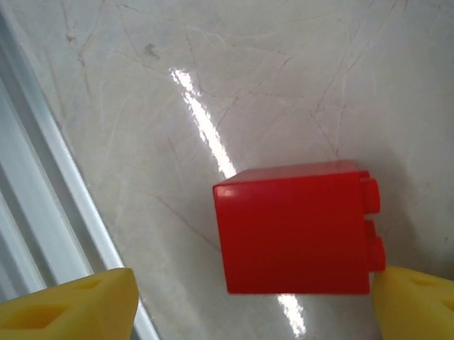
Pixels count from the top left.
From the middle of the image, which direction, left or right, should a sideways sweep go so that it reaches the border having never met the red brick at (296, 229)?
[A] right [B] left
B

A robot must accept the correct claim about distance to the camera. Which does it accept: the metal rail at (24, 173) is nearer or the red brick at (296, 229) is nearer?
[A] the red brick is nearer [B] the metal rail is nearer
A

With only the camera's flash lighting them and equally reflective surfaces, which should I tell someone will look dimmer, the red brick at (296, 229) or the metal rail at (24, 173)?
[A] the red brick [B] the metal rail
B

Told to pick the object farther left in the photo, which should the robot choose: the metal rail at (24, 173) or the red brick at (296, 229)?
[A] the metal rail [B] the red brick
A

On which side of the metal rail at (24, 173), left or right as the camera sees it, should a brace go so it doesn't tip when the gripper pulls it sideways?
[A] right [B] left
A

